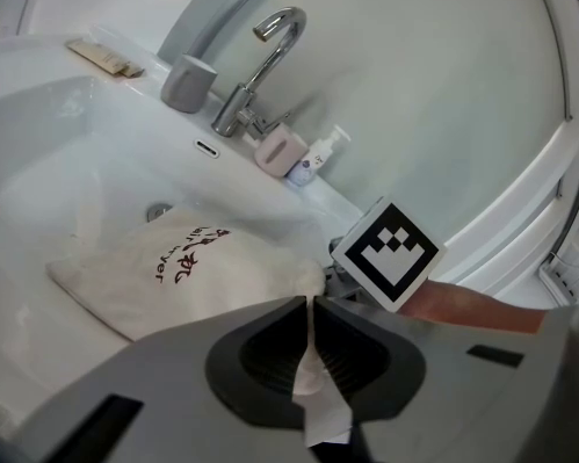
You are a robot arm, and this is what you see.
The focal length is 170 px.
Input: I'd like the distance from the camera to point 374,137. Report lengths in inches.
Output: 19.8in
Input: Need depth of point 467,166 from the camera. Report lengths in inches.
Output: 21.8in
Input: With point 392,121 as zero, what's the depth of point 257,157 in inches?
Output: -5.1in
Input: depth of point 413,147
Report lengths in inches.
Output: 20.4in
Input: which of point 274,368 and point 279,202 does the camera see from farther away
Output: point 279,202
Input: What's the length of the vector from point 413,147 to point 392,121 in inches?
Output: 5.7in
